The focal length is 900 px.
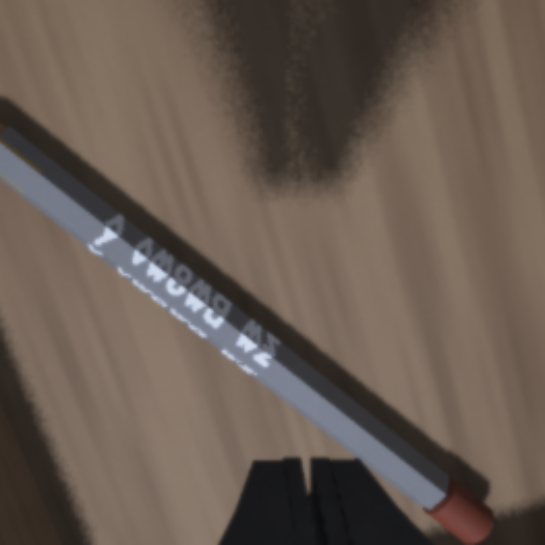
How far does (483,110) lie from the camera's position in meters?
0.130

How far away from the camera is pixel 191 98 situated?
5.01 inches

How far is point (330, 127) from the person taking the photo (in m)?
0.130

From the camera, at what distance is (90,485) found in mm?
149

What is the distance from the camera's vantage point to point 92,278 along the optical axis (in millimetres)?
136

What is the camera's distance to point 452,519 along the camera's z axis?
0.146 m

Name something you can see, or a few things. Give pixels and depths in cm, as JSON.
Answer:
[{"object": "tray", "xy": [287, 85], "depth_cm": 12.7}, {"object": "pencil", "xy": [218, 322], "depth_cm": 13.2}]

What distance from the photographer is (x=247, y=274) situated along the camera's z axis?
0.137m
